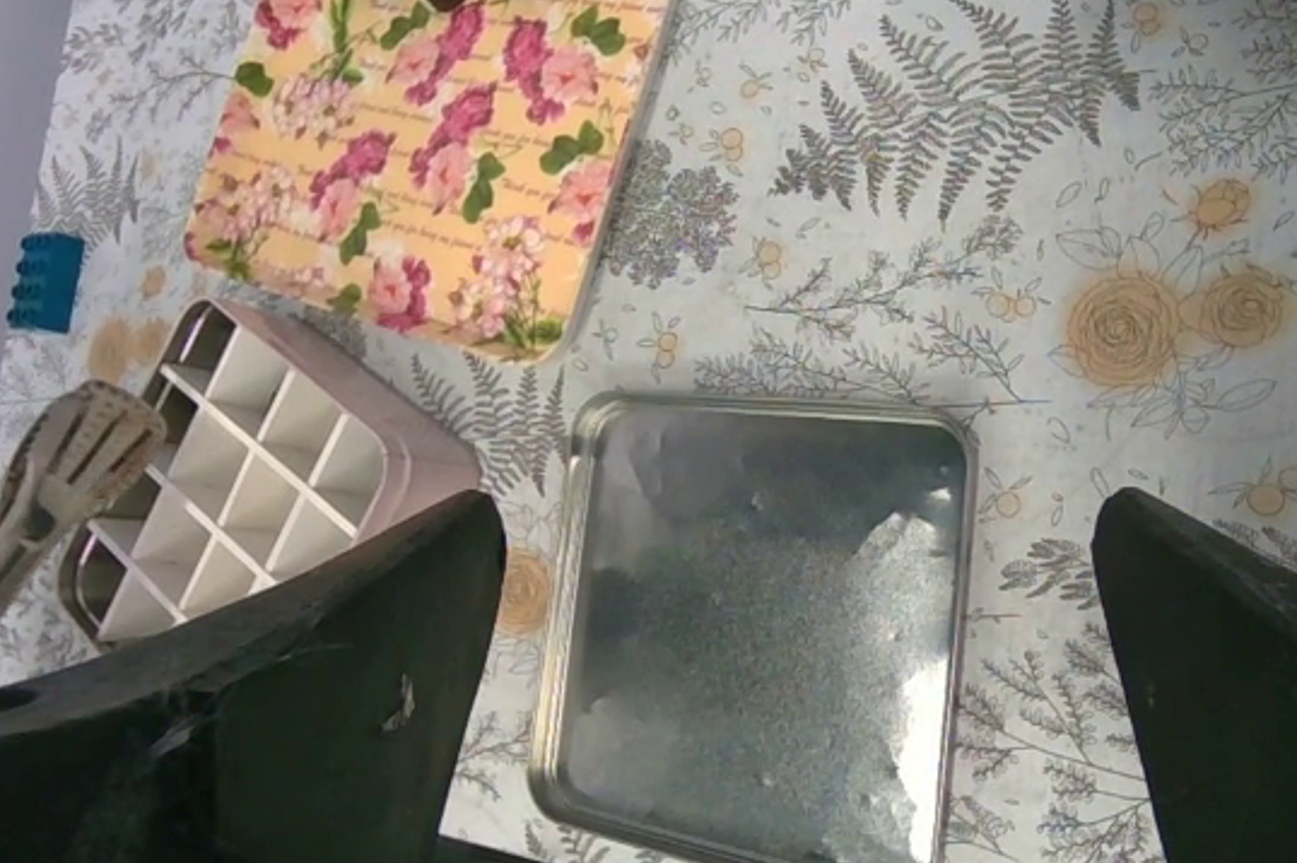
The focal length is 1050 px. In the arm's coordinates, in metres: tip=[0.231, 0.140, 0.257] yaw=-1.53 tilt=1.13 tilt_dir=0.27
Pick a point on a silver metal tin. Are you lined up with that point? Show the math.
Silver metal tin: at (753, 644)
Where the gripper would land, going straight down: (1113, 565)
Error right in the image: about -0.144 m
Error up in the image: about -0.030 m
Image right, in the arm's axes = (cos(yaw), sin(yaw)) = (cos(-1.53), sin(-1.53)) = (0.041, -0.999)
Image up, in the arm's axes = (-sin(yaw), cos(yaw)) = (0.999, 0.041)
Move = error right * image right + error up * image up = -0.144 * (0.041, -0.999) + (-0.030) * (0.999, 0.041) = (-0.036, 0.143) m
Target = tip + move = (0.231, 0.140) + (-0.036, 0.143) = (0.195, 0.283) m
Distance to move = sqrt((-0.036)^2 + 0.143^2) = 0.147 m
Lined up (within 0.02 m)? 0.147 >= 0.02, so no
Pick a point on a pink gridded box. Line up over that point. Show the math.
Pink gridded box: at (307, 459)
Where the gripper would land, going straight down: (1113, 565)
Error right in the image: about -0.359 m
Error up in the image: about 0.054 m
Image right, in the arm's axes = (cos(yaw), sin(yaw)) = (cos(-1.53), sin(-1.53)) = (0.041, -0.999)
Image up, in the arm's axes = (-sin(yaw), cos(yaw)) = (0.999, 0.041)
Move = error right * image right + error up * image up = -0.359 * (0.041, -0.999) + 0.054 * (0.999, 0.041) = (0.039, 0.361) m
Target = tip + move = (0.231, 0.140) + (0.039, 0.361) = (0.270, 0.501) m
Distance to move = sqrt(0.039^2 + 0.361^2) = 0.363 m
Lined up before moving (within 0.02 m)? 0.363 >= 0.02, so no
